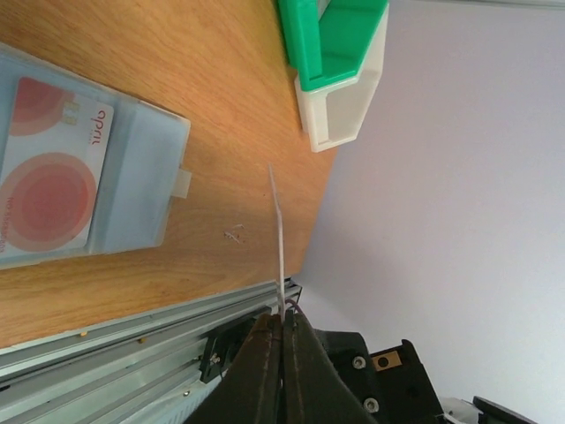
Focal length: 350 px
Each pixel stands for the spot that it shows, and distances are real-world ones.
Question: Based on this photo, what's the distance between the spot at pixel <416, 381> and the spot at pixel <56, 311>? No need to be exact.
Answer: Around 216 mm.

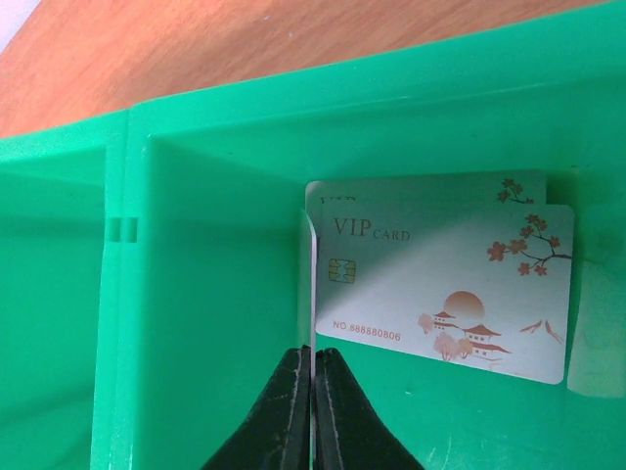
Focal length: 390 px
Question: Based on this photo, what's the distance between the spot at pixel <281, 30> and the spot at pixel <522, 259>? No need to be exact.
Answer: Around 143 mm.

